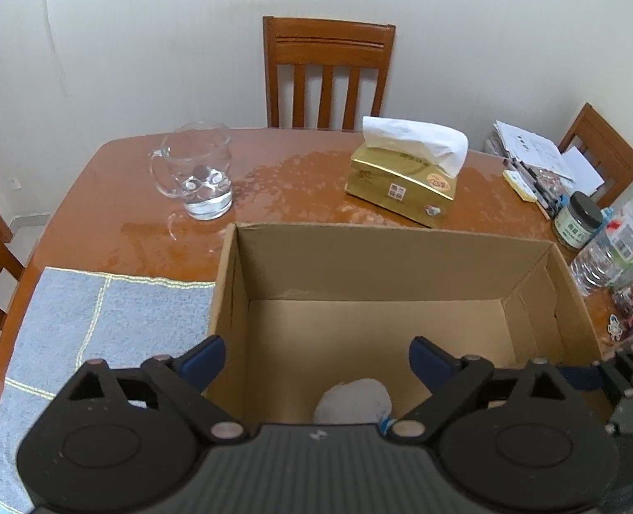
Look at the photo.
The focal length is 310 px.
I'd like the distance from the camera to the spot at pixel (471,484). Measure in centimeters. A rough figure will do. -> Roughly 4 cm.
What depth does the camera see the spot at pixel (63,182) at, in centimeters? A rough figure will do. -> Roughly 105 cm.
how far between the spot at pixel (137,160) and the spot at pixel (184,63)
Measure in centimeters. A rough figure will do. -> Roughly 60 cm.
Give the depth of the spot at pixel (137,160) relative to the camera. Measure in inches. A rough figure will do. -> Roughly 16 in.
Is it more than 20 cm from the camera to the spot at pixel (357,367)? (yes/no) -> Yes.
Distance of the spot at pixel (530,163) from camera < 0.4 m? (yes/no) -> No.
